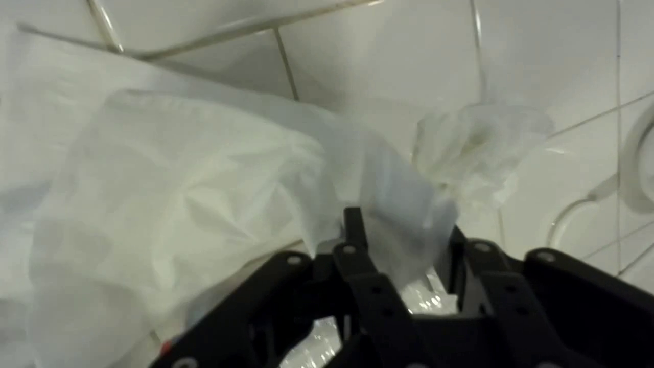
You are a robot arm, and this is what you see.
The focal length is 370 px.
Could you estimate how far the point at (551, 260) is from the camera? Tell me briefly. 11.7 cm.
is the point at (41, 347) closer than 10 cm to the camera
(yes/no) No.
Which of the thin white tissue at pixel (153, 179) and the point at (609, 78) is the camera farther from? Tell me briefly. The point at (609, 78) is the farther one.
